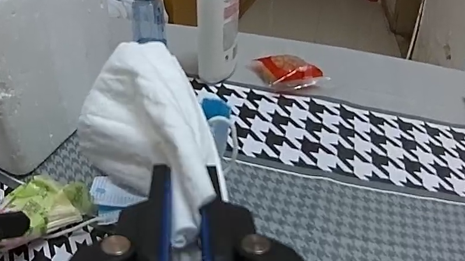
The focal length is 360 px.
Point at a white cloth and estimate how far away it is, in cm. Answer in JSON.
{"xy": [142, 119], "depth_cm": 13.5}
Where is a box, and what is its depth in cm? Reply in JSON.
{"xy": [6, 46], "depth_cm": 25.0}
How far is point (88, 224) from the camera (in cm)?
25.2
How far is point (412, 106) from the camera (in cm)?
37.2
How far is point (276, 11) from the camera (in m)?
2.885
